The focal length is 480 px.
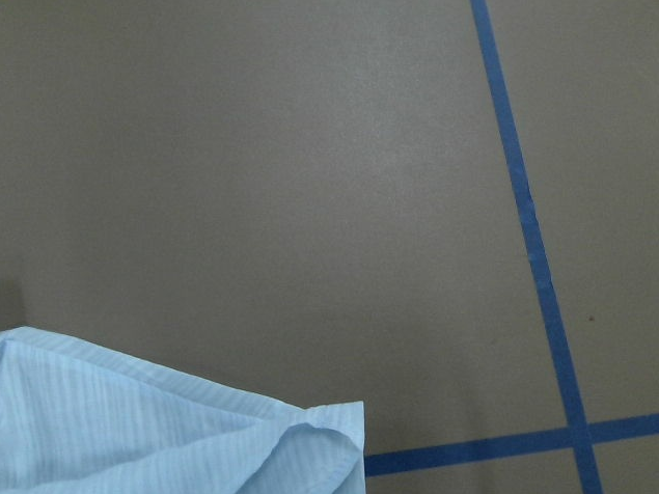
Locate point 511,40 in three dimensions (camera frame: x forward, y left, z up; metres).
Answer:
(0.303, -0.115, 0.131)

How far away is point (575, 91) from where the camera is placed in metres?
0.29

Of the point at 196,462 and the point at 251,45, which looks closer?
the point at 196,462

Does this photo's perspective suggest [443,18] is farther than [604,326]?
Yes

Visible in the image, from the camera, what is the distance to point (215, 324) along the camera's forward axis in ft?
0.85

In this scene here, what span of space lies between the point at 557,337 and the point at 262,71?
23.2cm

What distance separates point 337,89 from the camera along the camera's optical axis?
29.5 centimetres

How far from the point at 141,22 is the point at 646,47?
1.057 feet

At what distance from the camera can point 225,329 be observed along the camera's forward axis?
25.9 cm

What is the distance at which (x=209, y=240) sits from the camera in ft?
0.89

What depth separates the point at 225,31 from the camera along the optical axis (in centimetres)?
30.6

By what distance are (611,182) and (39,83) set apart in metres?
0.35

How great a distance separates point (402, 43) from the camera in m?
0.30

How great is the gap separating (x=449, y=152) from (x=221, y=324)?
16.5 centimetres

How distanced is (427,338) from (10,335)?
0.733 ft

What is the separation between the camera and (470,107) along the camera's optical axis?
0.29 m

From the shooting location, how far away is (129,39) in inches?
12.00

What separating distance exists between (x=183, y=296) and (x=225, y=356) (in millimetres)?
41

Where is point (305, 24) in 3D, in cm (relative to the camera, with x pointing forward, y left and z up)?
(30.7, 1.5, 14.3)

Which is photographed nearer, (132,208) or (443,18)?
(132,208)

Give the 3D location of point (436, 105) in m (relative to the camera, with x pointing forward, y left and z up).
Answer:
(0.292, -0.065, 0.086)
